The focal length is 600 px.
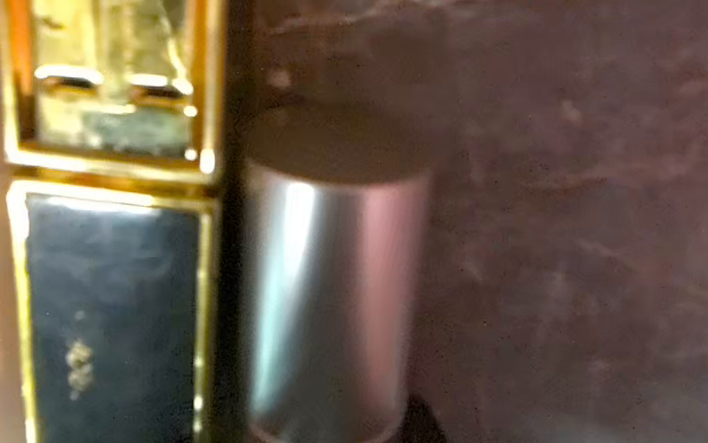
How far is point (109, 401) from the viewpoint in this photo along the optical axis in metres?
0.076

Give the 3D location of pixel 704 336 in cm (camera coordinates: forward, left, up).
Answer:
(9.7, -5.0, -1.4)

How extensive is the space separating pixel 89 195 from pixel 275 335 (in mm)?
25

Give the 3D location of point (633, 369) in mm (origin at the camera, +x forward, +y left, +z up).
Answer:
(100, -41, -19)

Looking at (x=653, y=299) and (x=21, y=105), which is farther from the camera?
(x=653, y=299)

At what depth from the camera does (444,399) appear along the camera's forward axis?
10.3 centimetres

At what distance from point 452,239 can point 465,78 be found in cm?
2.2

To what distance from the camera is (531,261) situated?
0.092 m

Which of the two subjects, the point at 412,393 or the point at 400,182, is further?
the point at 412,393

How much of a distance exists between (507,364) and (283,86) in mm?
53

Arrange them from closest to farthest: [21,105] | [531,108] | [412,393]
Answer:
[21,105], [531,108], [412,393]

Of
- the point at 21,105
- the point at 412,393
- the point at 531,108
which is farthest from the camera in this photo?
the point at 412,393

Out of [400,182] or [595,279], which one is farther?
[595,279]

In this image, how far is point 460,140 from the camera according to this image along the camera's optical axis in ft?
0.273

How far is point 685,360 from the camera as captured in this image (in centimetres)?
9.9

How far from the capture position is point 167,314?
0.070 metres

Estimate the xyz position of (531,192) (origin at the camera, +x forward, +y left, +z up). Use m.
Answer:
(0.087, -0.024, 0.004)

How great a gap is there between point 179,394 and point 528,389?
0.179 ft

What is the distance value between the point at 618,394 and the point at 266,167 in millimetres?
68

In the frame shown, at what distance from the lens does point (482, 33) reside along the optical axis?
0.251ft

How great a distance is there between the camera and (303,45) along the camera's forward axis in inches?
3.03

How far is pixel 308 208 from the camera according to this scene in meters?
0.065
